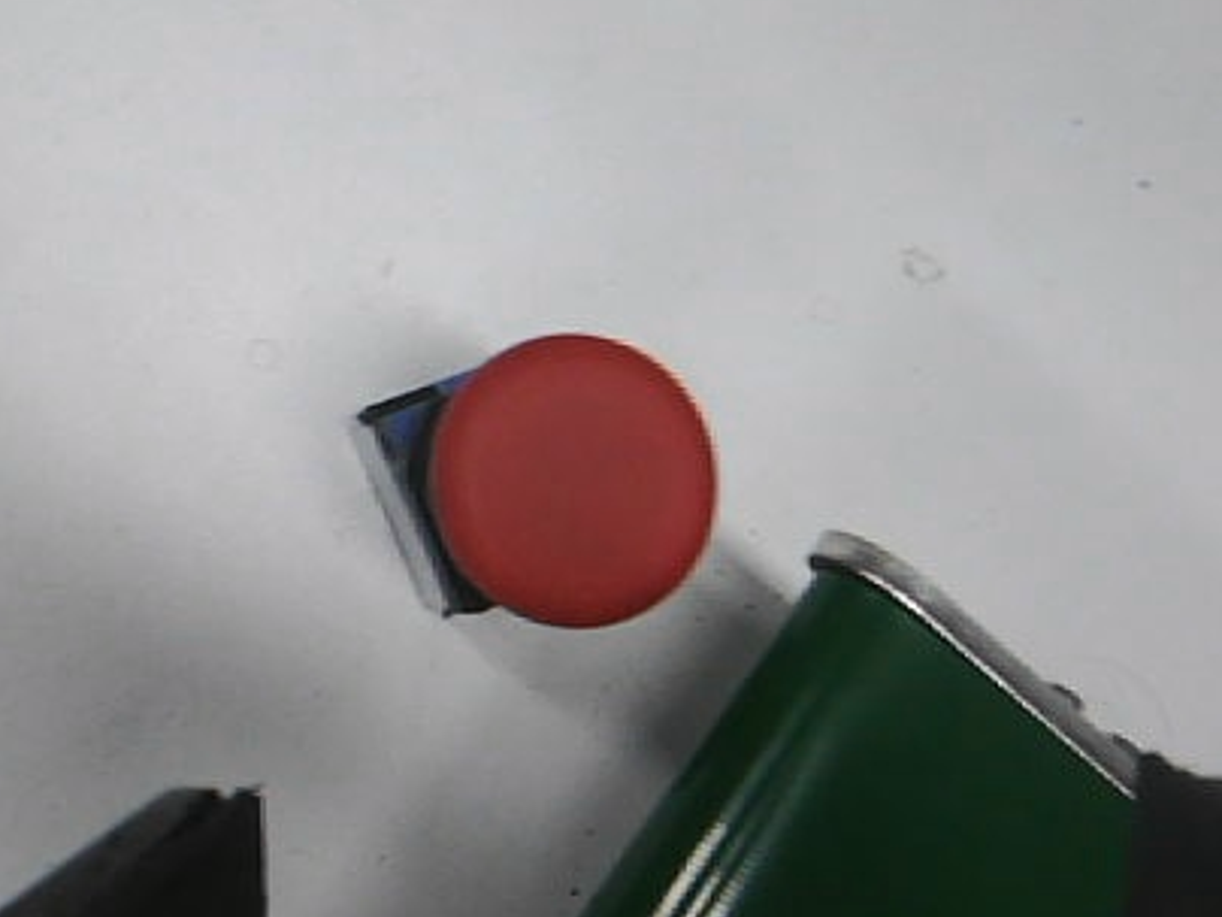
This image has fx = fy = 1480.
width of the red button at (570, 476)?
3.7 centimetres.
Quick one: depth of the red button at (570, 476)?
18.9 centimetres.
